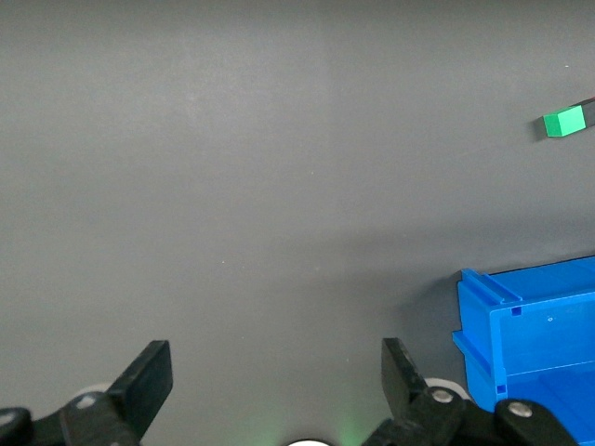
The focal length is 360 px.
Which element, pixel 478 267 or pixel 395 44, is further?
pixel 478 267

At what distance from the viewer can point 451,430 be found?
0.301 feet

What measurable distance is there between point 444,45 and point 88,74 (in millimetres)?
542

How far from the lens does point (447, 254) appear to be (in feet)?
1.998

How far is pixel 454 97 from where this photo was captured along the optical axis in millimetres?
555

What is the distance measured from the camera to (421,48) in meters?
0.539

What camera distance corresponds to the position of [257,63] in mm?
543

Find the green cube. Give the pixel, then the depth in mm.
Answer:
[565,121], 529 mm

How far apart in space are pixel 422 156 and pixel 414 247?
15.1cm

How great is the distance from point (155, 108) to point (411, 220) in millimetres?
446

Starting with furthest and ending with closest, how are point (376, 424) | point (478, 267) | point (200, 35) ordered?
point (376, 424)
point (478, 267)
point (200, 35)

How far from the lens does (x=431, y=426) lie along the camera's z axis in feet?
0.298

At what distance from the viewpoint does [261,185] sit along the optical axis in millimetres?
583

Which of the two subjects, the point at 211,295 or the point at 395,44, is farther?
the point at 211,295

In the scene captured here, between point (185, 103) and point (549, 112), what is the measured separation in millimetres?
569

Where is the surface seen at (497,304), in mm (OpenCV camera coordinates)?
(269, 105, 487)

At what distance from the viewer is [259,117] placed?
560 millimetres

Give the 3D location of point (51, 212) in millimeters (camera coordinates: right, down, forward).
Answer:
(-412, -24, 591)
